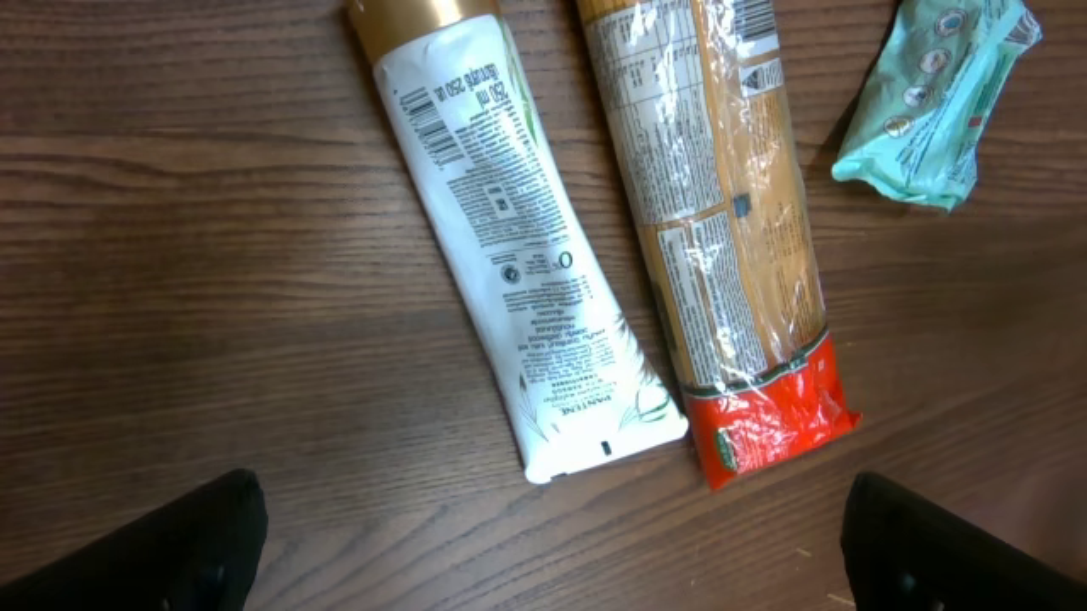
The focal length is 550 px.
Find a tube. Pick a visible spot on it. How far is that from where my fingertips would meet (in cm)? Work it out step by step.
Where the fingertips would meet: pixel (540, 502), depth ≈ 9.5 cm
Tube: pixel (590, 406), depth ≈ 22.5 cm
Ahead = object depth - fingertip depth = 22.5 - 9.5 = 13.0 cm
Right of the fingertips ≈ 1.9 cm
Down from the fingertips ≈ 0.7 cm
Total distance = √(ahead² + right² + down²) = √(13.0² + 1.9² + 0.7²) = 13.2 cm
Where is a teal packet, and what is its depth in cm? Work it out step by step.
Position in the image: (960, 39)
Edge pixels: (875, 66), (987, 116)
Apparent size = √((987 - 875)² + (116 - 66)²) = 123 px
True size ≈ 5.7 cm
Distance = focal length × true size / apparent size = 550 × 5.7 / 123 = 25.5 cm
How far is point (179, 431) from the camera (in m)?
0.209
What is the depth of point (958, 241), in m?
0.327
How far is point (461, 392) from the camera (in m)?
0.243
